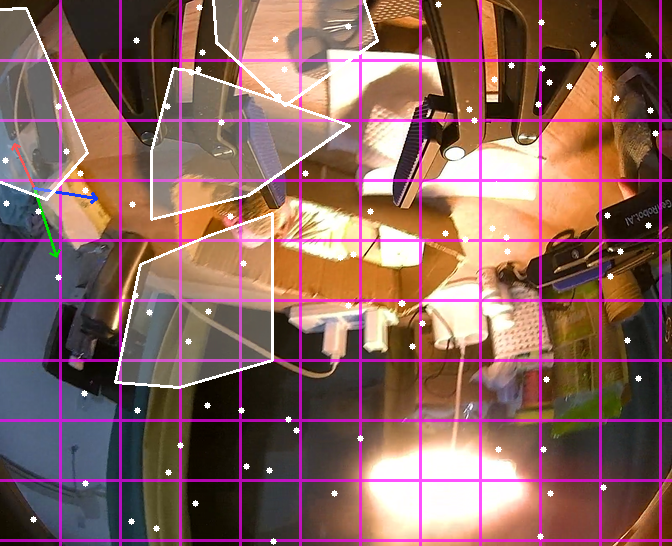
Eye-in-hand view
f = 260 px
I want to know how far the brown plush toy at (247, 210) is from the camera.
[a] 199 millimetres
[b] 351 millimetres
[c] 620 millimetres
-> [a] 199 millimetres
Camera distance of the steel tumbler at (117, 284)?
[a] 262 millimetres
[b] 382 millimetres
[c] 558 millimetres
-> [a] 262 millimetres
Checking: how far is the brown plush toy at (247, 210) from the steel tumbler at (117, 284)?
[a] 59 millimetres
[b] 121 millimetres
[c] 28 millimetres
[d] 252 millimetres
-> [d] 252 millimetres
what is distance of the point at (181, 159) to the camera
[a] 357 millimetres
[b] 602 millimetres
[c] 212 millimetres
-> [c] 212 millimetres
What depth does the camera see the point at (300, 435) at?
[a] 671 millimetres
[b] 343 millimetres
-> [a] 671 millimetres
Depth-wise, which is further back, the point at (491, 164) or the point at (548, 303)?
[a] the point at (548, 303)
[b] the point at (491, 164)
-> [a] the point at (548, 303)
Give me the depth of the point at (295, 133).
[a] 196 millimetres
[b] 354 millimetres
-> [a] 196 millimetres
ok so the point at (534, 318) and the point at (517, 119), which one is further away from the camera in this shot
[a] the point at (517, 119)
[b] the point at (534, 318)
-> [b] the point at (534, 318)
